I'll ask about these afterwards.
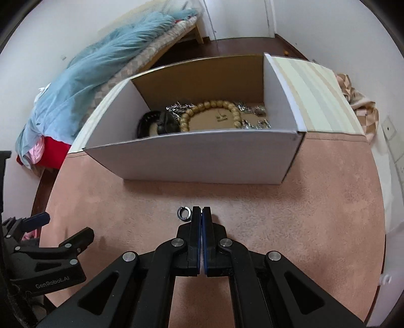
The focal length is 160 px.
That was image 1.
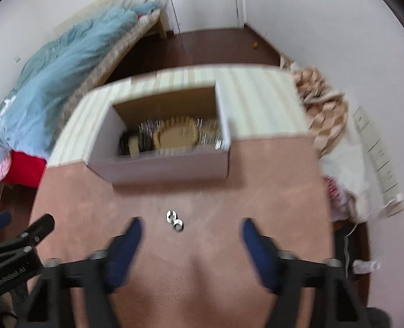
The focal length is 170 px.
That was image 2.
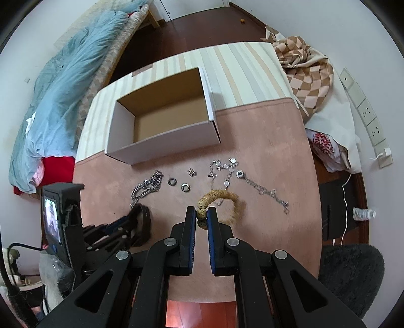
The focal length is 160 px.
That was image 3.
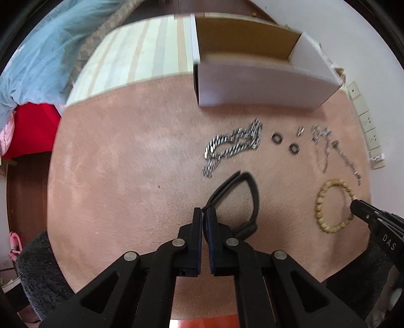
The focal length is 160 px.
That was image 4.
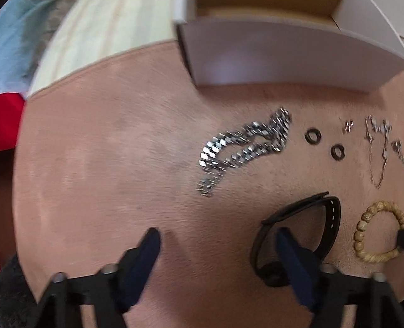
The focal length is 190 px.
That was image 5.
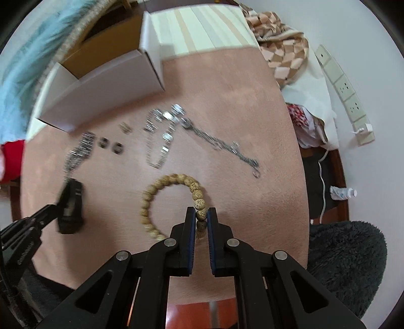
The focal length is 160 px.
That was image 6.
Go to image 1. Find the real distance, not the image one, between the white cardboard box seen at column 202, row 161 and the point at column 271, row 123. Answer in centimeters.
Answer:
9.4
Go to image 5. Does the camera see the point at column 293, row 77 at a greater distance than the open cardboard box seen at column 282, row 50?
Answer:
Yep
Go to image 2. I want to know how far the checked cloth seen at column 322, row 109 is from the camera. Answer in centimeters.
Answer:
56.7
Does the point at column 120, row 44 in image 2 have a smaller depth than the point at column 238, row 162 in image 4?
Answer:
Nope
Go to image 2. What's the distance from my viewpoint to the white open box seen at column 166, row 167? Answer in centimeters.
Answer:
19.9
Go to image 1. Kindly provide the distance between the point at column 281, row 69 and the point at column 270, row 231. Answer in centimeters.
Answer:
27.7
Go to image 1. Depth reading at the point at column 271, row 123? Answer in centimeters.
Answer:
14.9
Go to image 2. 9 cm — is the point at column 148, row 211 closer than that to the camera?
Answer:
Nope
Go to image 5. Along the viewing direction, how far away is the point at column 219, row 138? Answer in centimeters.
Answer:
13.9
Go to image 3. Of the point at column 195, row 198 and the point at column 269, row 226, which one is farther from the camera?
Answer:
point at column 195, row 198
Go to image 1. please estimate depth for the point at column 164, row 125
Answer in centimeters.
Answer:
15.3
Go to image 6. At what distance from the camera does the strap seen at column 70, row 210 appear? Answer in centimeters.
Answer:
14.0
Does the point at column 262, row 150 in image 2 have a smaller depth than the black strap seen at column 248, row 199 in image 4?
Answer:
Nope
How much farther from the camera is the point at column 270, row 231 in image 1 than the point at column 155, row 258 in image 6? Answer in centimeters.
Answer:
5.1
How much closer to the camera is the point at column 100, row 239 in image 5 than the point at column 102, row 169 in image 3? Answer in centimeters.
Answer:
17.3
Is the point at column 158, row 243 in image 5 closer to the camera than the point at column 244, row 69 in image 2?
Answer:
Yep
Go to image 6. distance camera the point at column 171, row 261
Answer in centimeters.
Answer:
6.6
